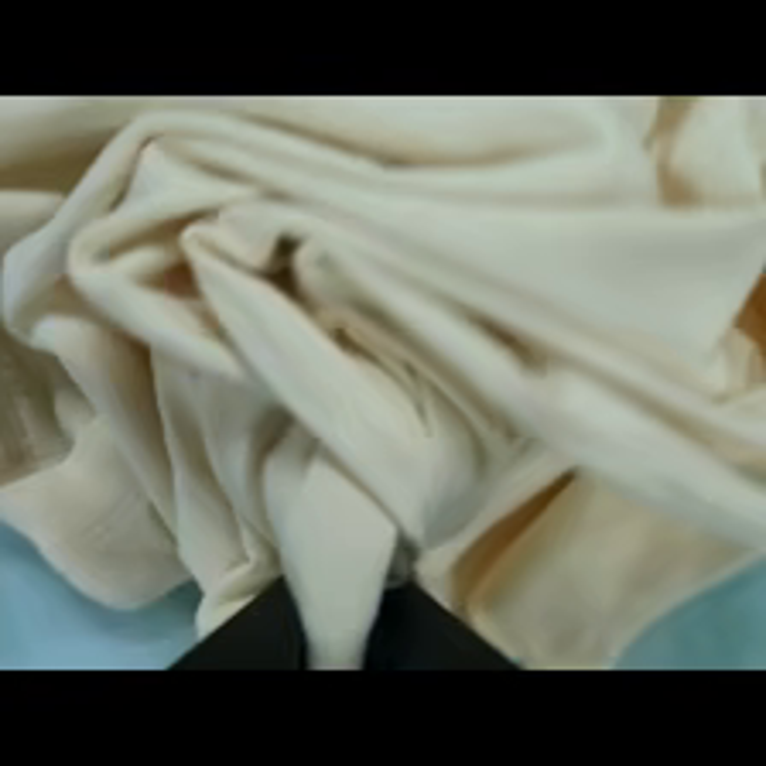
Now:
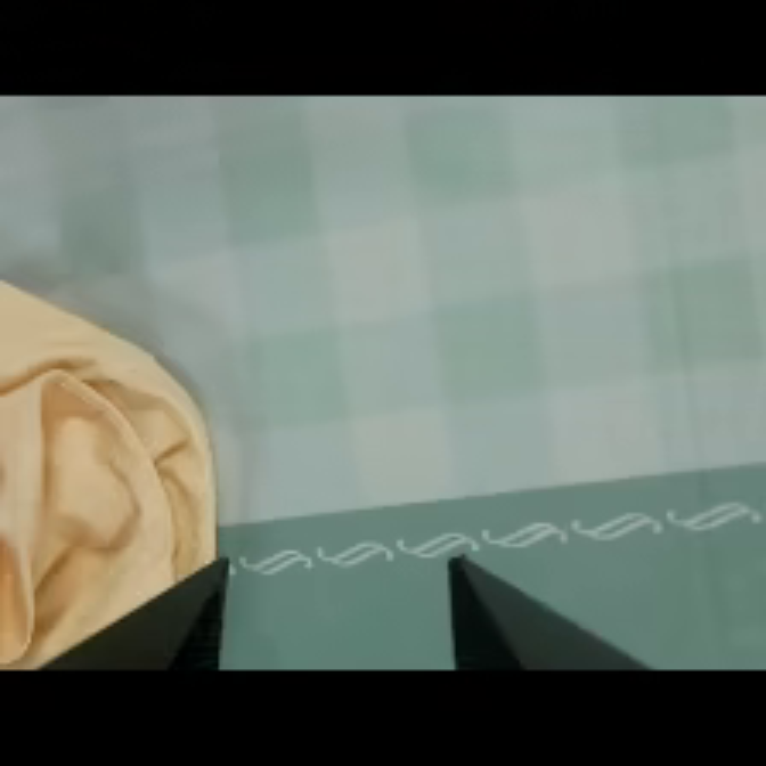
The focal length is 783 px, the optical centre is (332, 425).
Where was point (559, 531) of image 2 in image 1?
out of view
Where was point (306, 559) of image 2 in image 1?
out of view
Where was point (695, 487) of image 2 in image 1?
out of view
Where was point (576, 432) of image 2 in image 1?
out of view
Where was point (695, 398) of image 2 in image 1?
out of view
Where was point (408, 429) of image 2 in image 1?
out of view
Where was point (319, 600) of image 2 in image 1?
out of view
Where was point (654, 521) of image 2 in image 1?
out of view
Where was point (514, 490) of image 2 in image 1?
out of view
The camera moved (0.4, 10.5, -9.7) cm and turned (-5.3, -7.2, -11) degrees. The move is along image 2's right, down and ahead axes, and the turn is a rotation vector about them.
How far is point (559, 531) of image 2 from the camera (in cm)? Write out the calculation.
Same point in image 1: out of view, so can't triangulate
Depth ≈ 32.2 cm
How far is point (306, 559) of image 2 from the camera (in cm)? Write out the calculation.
Same point in image 1: out of view, so can't triangulate
Depth ≈ 34.9 cm
